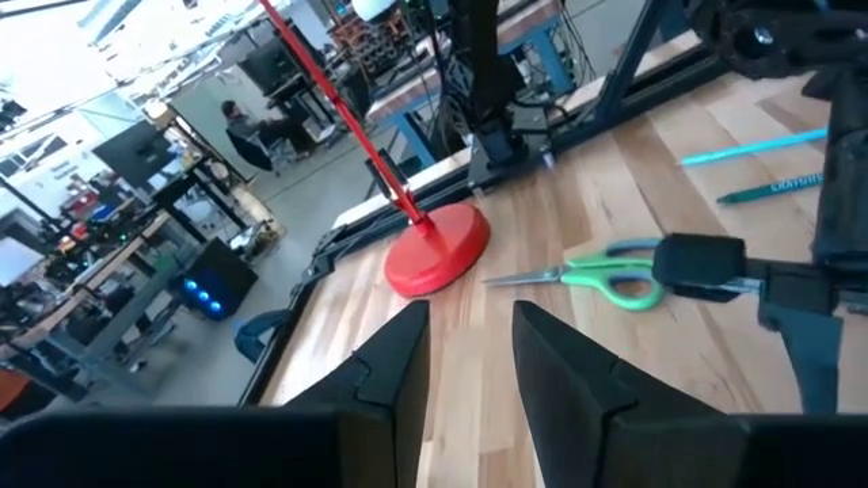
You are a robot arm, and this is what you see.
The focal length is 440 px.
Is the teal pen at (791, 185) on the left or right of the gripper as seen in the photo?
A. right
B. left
A.
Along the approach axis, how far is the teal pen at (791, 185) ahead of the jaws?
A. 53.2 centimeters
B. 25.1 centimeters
B.
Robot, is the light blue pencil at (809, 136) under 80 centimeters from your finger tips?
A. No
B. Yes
B.
